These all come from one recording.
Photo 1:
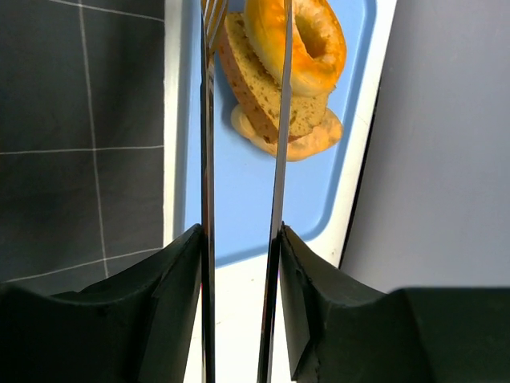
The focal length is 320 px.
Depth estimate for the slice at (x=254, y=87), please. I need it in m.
about 0.245 m
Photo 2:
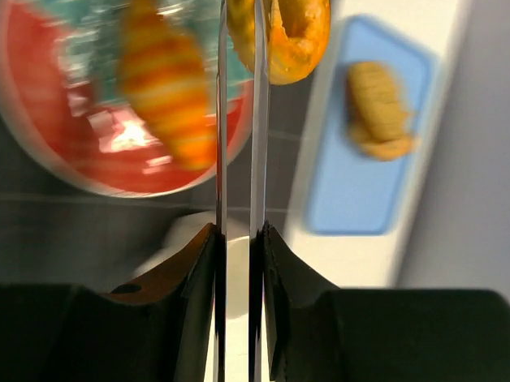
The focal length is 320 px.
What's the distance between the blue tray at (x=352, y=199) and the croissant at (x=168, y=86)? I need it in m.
about 0.340 m
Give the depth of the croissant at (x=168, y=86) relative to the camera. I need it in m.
about 0.273 m
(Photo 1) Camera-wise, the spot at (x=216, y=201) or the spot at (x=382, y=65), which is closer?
the spot at (x=216, y=201)
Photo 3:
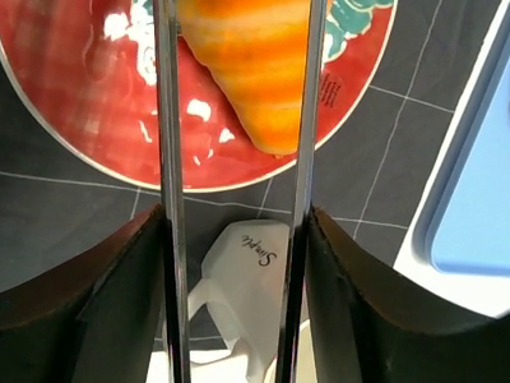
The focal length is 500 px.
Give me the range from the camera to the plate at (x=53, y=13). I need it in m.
about 0.219 m
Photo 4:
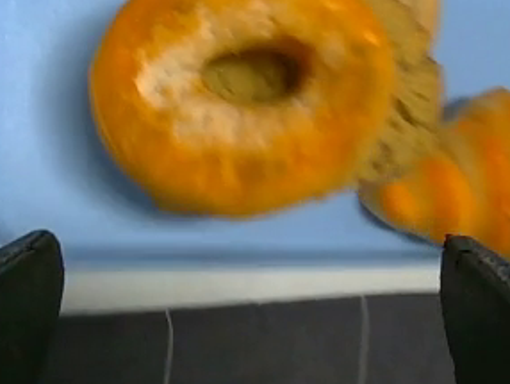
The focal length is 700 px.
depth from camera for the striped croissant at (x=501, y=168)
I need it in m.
about 0.304 m
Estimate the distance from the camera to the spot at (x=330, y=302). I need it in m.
about 0.316 m
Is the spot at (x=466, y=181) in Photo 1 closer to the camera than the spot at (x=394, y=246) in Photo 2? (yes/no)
yes
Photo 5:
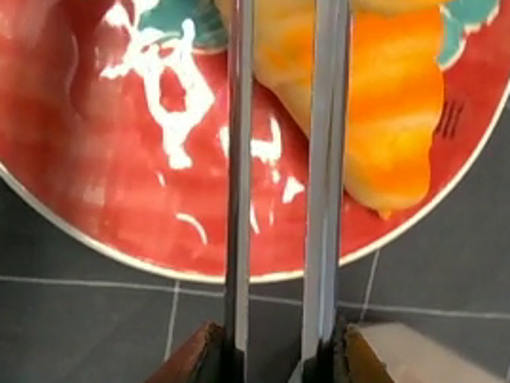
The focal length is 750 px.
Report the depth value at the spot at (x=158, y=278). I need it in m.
about 0.287 m
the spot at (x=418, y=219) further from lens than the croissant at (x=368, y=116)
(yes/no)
yes
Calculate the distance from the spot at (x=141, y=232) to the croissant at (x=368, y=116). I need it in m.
about 0.088 m
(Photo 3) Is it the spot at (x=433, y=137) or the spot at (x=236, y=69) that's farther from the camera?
the spot at (x=433, y=137)
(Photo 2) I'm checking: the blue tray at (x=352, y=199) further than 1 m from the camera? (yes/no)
no
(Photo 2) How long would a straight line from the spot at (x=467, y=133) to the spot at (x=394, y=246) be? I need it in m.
about 0.239 m
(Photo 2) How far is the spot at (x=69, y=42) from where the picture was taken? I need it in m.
about 0.256 m
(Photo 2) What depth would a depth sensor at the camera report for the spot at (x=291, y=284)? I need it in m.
about 0.080 m
